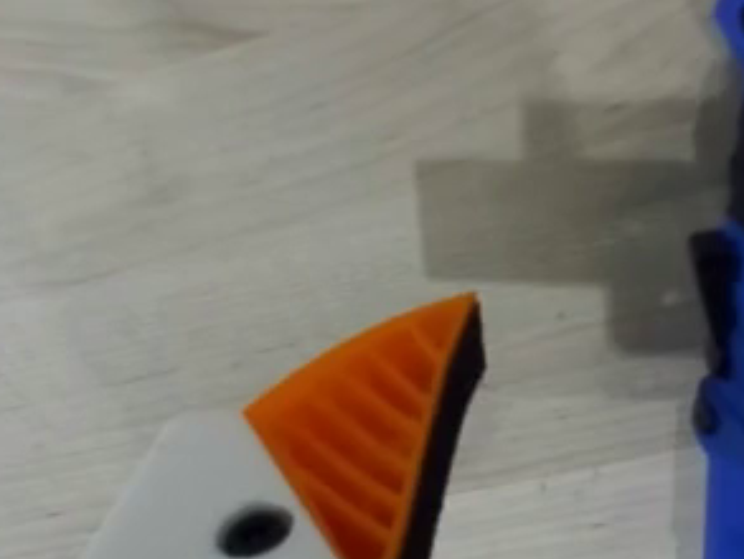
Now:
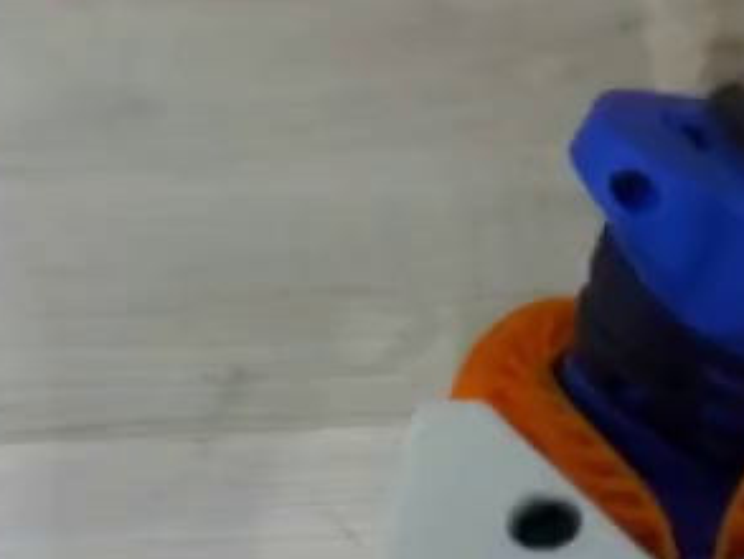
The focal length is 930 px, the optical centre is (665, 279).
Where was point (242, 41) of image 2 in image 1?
[252, 94]
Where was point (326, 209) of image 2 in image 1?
[385, 261]
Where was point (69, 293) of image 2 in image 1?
[152, 394]
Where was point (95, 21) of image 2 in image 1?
[99, 105]
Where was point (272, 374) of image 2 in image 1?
hidden
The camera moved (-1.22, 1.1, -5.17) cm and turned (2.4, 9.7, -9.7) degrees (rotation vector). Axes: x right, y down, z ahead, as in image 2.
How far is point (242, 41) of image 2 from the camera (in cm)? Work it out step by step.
Match in image 1: (252, 94)
Lens distortion: small
Without the rotation = (252, 94) rotated by (-2.4, -9.7, 9.7) degrees = (91, 32)
Disparity in x = 91 - 242 = -151 px
Pixels from centre = 91 - 665 = -574 px
Depth = (focal length * move right - pixels from centre * move ahead) / disparity = (930 * (-1.22) - (-574) * (-5.17)) / (-151) = (-1134.6 - 2967.58) / (-151) = -4102.18 / (-151) = 27.2 cm
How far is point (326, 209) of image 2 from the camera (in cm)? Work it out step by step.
Match in image 1: (385, 261)
Lens distortion: small
Without the rotation = (385, 261) rotated by (-2.4, -9.7, 9.7) degrees = (208, 236)
Disparity in x = 208 - 326 = -118 px
Pixels from centre = 208 - 665 = -457 px
Depth = (focal length * move right - pixels from centre * move ahead) / disparity = (930 * (-1.22) - (-457) * (-5.17)) / (-118) = (-1134.6 - 2362.69) / (-118) = -3497.29 / (-118) = 29.6 cm
